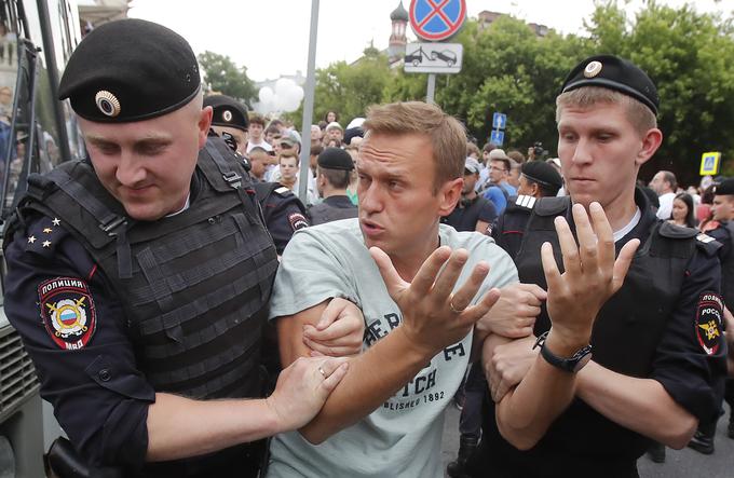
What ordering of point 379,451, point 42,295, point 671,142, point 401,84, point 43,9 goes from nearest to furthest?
point 42,295 < point 379,451 < point 43,9 < point 671,142 < point 401,84

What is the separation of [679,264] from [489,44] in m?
28.3

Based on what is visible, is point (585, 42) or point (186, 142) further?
point (585, 42)

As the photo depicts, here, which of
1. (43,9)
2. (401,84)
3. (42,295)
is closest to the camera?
(42,295)

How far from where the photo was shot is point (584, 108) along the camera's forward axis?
1864 mm

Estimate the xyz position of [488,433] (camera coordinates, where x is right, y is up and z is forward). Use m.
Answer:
(0.48, -0.77, 2.07)

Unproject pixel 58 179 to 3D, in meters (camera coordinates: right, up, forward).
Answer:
(-0.83, 0.16, 1.41)

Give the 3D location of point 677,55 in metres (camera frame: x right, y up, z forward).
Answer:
(13.42, 7.94, 22.72)

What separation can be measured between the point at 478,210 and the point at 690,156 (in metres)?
24.0

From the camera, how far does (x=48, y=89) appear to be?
2605 mm

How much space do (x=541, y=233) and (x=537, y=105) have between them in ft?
85.8

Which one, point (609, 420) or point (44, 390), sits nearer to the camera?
point (44, 390)

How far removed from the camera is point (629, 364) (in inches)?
69.6

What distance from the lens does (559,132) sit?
6.57 ft

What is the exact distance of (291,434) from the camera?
5.39ft

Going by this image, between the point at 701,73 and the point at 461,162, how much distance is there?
2581cm

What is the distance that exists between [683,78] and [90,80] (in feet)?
87.6

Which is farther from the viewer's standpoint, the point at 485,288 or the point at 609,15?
the point at 609,15

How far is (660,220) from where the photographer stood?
197 cm

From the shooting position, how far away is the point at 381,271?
4.10 feet

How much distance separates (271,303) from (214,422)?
16.6 inches

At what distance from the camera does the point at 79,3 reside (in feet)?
14.2

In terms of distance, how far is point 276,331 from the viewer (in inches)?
66.6
